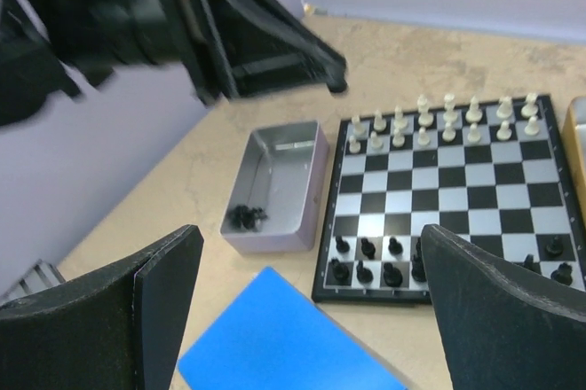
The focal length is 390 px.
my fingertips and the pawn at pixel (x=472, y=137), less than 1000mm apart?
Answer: yes
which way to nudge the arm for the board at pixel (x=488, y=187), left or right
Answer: right
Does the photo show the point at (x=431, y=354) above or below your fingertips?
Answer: below
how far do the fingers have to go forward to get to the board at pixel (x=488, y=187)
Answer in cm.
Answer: about 19.9cm
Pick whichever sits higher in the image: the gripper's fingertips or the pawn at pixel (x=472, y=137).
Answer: the pawn at pixel (x=472, y=137)
